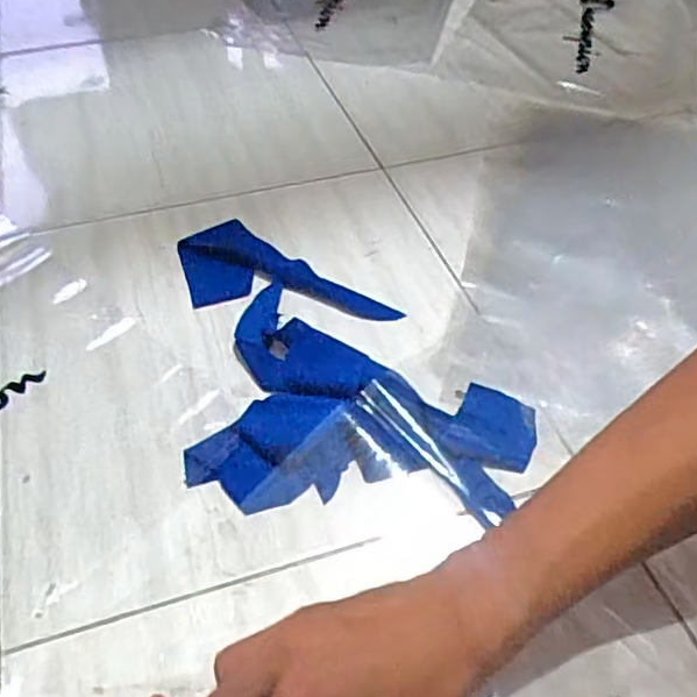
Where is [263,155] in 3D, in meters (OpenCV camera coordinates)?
(-0.098, -0.222, 0.782)

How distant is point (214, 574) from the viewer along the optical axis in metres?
0.428

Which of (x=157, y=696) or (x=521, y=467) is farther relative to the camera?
(x=521, y=467)

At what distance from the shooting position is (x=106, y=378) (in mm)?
528

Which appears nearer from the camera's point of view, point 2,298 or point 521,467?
point 521,467

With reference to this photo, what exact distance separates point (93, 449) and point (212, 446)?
0.276 ft

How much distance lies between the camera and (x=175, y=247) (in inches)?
24.23

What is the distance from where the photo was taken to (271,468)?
47.1cm

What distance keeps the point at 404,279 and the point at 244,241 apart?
5.89 inches

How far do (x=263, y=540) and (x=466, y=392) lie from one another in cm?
18.8

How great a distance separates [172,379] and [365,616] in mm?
262

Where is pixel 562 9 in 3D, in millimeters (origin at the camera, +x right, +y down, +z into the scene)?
(295, -468, 956)

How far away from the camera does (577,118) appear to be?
786mm

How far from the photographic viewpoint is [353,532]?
45.7 cm

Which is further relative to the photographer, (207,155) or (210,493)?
(207,155)

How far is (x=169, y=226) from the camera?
636mm

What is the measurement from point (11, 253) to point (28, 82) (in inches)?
11.73

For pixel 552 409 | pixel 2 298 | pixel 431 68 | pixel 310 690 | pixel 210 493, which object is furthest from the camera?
pixel 431 68

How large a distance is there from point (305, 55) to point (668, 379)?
0.696m

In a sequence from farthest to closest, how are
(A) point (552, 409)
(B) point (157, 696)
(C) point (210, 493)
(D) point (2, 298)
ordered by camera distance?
(D) point (2, 298) > (A) point (552, 409) > (C) point (210, 493) > (B) point (157, 696)

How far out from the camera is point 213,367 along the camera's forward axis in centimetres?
53.7

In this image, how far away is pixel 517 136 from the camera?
30.05 inches

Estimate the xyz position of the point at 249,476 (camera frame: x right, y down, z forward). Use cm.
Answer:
(-6.8, 8.8, 46.9)
